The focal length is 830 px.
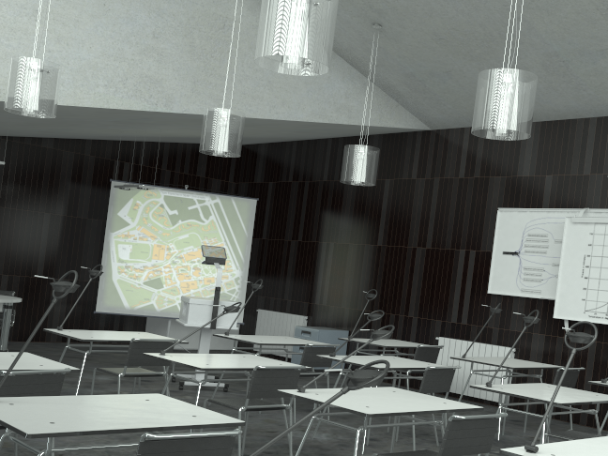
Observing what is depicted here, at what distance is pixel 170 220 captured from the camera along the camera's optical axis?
11.6 metres

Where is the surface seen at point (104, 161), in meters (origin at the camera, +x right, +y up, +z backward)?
(-2.81, 0.93, -12.04)

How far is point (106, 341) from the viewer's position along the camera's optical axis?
616cm

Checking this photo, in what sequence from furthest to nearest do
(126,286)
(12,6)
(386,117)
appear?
(126,286) > (386,117) > (12,6)

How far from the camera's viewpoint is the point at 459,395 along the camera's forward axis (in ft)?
31.5

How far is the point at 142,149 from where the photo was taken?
12422mm

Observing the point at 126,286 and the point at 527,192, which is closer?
the point at 527,192

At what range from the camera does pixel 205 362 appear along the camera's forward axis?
17.4ft

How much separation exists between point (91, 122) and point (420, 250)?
13.7ft

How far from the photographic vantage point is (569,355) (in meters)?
8.60

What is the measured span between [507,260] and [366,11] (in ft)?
10.3

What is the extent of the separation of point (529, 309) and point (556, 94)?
2.33 metres

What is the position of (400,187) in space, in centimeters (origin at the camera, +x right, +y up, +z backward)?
(125, 53, -1077)

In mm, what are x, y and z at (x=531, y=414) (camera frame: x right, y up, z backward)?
(1456, -1191, -5201)

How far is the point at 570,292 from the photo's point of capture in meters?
8.43

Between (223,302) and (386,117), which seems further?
(386,117)

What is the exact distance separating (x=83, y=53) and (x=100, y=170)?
183 inches

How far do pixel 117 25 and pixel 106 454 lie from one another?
406 cm

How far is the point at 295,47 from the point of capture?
12.6ft

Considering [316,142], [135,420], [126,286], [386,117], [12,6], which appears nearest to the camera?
[135,420]

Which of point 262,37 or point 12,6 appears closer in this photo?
point 262,37

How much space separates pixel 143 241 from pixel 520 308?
17.1 ft

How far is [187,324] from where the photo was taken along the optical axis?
8.33m
